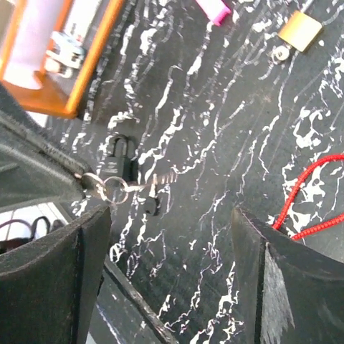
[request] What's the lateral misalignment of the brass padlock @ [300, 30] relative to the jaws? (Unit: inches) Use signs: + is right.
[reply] +5.2
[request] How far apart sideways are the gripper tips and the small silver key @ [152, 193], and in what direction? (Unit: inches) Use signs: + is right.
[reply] -1.6
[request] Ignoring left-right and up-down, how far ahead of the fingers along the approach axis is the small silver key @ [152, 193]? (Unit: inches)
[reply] 7.8
